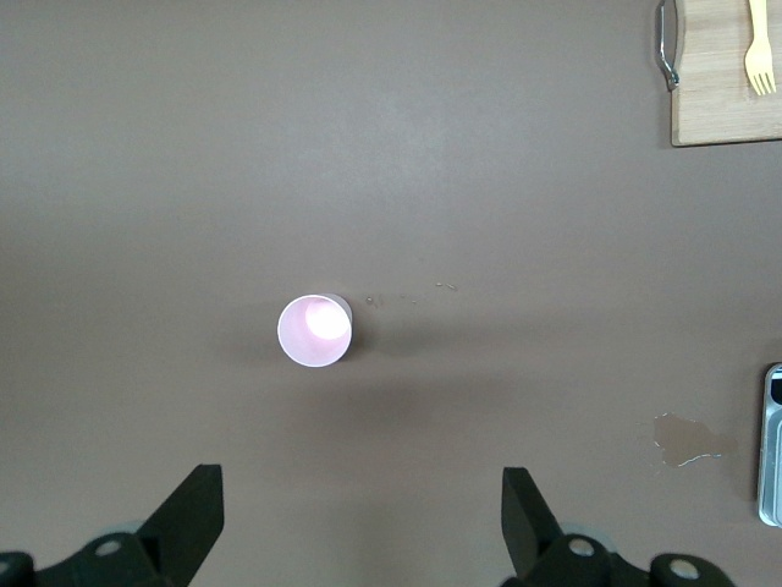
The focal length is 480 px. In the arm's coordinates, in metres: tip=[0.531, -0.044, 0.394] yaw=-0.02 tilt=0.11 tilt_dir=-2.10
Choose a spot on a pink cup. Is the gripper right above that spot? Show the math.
Pink cup: at (315, 323)
Going straight down, the gripper lands at: (404, 289)
Gap right in the image ≈ -0.104 m
Gap up in the image ≈ -0.038 m
Image right, in the arm's axes = (cos(yaw), sin(yaw)) = (cos(-0.02), sin(-0.02)) = (1.000, -0.020)
Image up, in the arm's axes = (-sin(yaw), cos(yaw)) = (0.020, 1.000)
Move = gap right × image right + gap up × image up = -0.104 × (1.000, -0.020) + (-0.038) × (0.020, 1.000) = (-0.105, -0.036) m
Target = tip + move = (0.531, -0.044) + (-0.105, -0.036) = (0.426, -0.080) m
Distance to move = √((-0.105)² + (-0.036)²) = 0.111 m
Lined up (within 0.02 m)? 0.111 ≥ 0.02, so no
